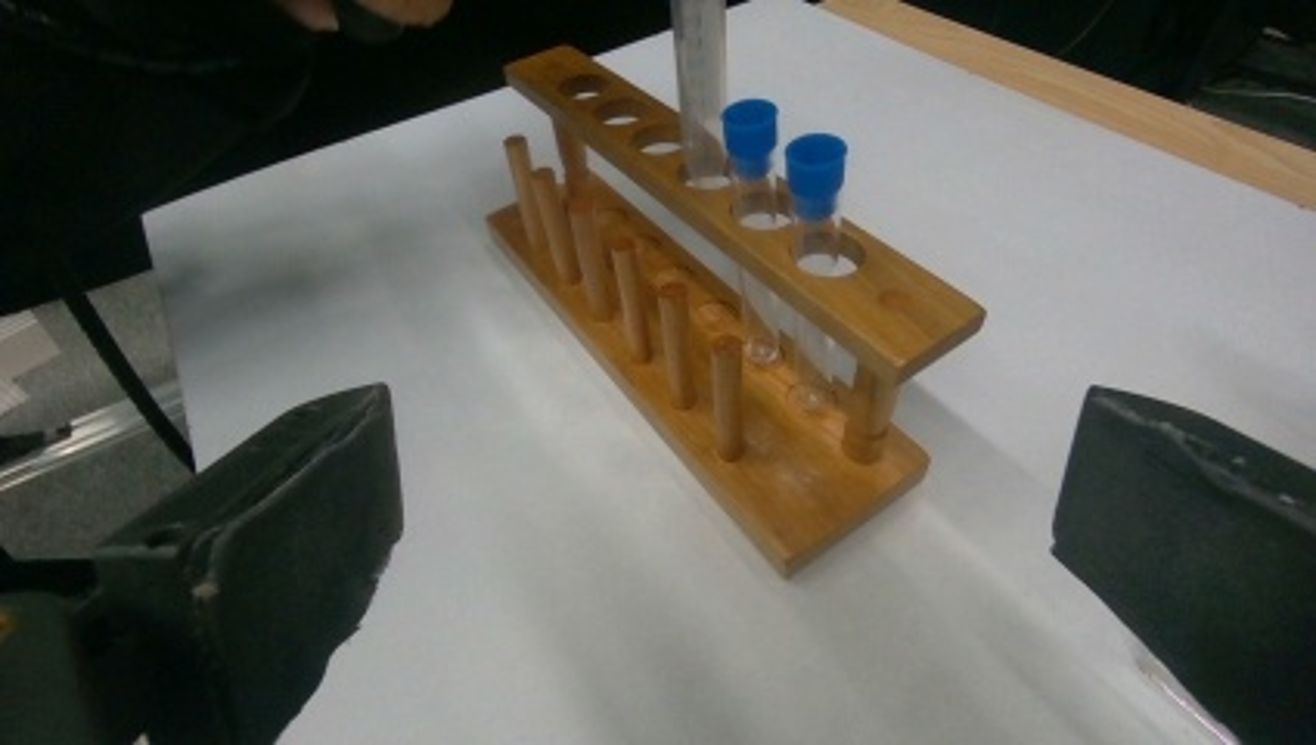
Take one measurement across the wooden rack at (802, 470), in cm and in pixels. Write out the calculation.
Physical size ~ 21.1 cm
Edge pixels: (514, 201), (926, 468)
Size in pixels = sqrt((926 - 514)**2 + (468 - 201)**2) = 491 px
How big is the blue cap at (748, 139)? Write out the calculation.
Physical size ~ 2.1 cm
Edge pixels: (748, 100), (748, 175)
Size in pixels = 175 - 100 = 75 px
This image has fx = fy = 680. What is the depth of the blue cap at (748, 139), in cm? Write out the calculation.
Depth = focal length * physical size / size in pixels = 680 * 2.1 / 75 = 19.0 cm
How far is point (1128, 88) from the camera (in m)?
0.462
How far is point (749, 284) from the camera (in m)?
0.255
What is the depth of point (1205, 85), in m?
1.539
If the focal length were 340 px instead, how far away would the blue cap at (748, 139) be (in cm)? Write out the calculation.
Depth = focal length * physical size / size in pixels = 340 * 2.1 / 75 = 9.5 cm
